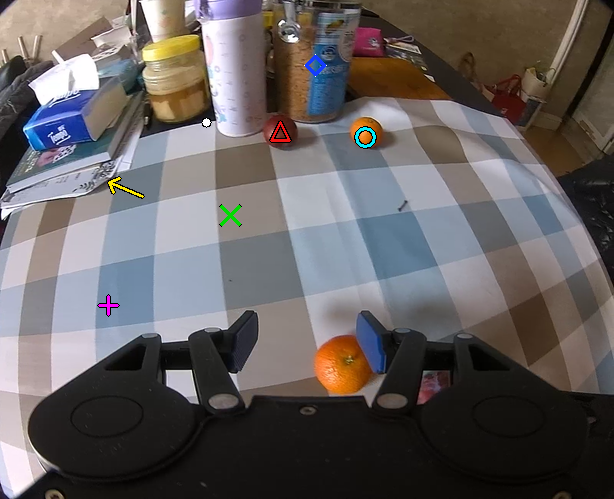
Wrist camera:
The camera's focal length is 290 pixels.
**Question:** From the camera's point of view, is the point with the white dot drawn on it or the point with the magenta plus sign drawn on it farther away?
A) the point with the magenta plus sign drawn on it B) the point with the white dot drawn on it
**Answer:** B) the point with the white dot drawn on it

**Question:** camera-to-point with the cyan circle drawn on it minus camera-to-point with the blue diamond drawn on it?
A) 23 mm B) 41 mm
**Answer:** B) 41 mm

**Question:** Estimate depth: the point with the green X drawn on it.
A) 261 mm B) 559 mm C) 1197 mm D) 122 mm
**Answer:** A) 261 mm

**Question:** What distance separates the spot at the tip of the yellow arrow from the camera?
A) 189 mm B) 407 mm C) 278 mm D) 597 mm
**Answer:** C) 278 mm

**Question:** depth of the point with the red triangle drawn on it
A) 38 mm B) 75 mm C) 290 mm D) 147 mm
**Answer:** C) 290 mm

